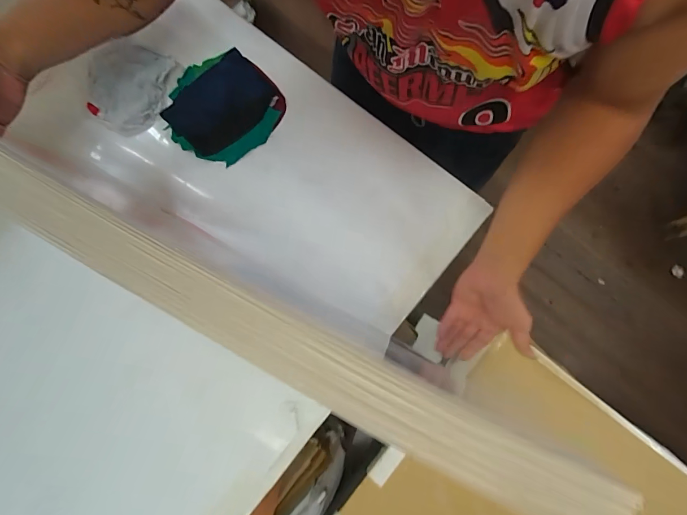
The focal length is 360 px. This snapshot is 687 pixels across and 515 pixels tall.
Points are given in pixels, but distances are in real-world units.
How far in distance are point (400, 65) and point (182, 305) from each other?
0.292 meters

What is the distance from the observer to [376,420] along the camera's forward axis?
0.232 meters

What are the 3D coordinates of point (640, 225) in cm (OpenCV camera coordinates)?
(115.4, -12.6, 138.1)

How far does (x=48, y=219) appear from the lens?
0.263 meters

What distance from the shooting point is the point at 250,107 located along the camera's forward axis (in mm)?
571

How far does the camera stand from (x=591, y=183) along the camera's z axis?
1.245ft

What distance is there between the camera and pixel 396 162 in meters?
0.556

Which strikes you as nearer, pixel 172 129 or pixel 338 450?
pixel 172 129

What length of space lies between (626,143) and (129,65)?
2.298 ft

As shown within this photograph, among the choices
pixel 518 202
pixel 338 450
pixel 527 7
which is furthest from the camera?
pixel 338 450

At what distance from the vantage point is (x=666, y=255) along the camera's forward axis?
4.240 feet

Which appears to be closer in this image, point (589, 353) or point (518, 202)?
point (518, 202)

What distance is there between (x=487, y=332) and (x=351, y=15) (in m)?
0.418

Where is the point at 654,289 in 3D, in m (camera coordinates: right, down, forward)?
(1.120, 0.115, 1.282)

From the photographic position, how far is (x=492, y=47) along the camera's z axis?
0.255m

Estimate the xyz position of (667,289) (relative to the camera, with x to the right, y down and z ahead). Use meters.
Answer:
(1.145, 0.113, 1.258)

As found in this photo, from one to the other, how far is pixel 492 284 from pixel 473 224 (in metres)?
0.128

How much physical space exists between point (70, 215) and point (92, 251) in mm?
31

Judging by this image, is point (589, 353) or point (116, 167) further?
point (589, 353)

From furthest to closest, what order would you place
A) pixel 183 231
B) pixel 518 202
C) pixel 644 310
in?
pixel 644 310 > pixel 183 231 > pixel 518 202

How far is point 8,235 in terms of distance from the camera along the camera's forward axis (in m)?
0.662

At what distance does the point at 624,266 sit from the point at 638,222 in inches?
7.38

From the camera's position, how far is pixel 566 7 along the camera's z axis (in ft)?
0.662
